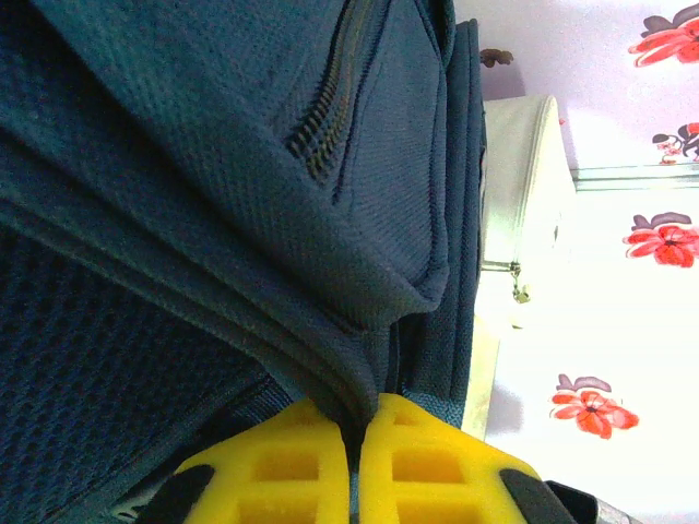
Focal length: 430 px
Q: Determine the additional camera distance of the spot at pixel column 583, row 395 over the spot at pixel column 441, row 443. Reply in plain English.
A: Approximately 576 mm.
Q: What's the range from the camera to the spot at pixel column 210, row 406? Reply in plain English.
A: Somewhere near 81 mm.
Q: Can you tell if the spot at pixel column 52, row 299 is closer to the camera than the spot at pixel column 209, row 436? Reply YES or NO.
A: YES
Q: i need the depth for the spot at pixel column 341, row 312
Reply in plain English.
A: Depth: 72 mm.
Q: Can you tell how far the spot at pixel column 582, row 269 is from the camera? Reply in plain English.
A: I'd say 695 mm.
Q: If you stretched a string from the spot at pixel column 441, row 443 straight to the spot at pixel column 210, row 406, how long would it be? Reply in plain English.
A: About 43 mm.
